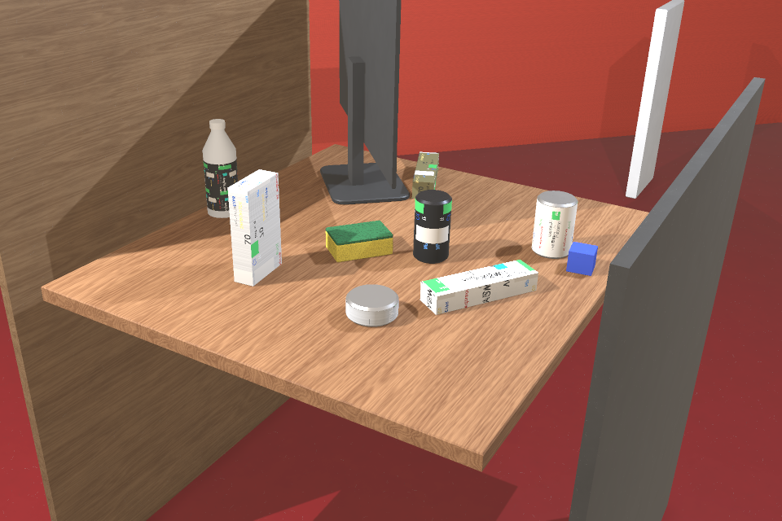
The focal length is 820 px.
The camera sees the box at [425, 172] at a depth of 5.9 ft.
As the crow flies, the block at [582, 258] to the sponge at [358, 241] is 1.3 ft.
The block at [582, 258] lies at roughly 4.8 ft from the camera.
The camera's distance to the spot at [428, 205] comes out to 4.8 ft.
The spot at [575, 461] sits 7.1 ft from the camera.
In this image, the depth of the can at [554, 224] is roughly 4.9 ft.
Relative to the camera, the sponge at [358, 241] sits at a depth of 4.9 ft.
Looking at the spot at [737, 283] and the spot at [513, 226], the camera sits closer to the spot at [513, 226].
